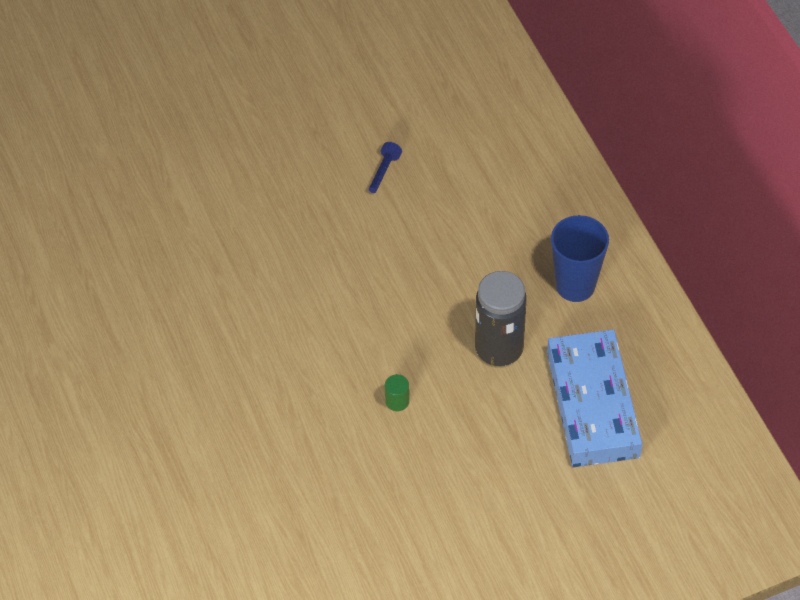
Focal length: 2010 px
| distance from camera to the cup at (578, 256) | 2.70 m |
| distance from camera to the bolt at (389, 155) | 2.82 m |
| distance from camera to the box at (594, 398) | 2.57 m |
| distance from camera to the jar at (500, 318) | 2.54 m |
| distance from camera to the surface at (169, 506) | 2.54 m |
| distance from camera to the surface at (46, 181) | 2.83 m |
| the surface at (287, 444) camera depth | 2.59 m |
